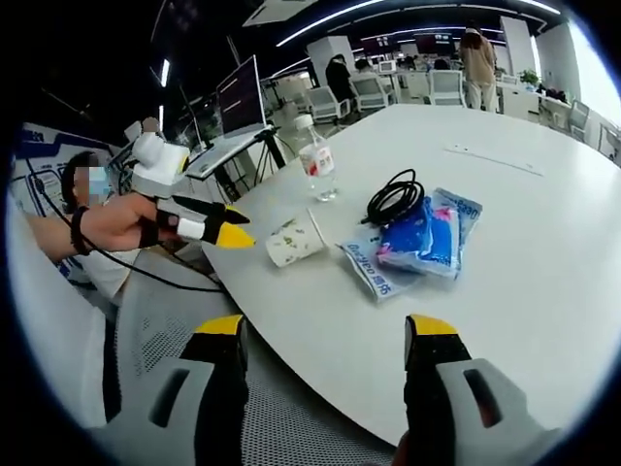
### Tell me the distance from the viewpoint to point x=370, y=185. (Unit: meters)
0.41 meters

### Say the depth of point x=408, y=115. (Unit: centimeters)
76 centimeters

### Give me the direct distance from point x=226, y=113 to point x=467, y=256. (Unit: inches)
34 inches

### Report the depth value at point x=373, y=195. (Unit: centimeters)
38 centimeters

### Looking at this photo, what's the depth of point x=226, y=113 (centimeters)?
65 centimeters

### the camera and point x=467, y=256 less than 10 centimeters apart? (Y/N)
N

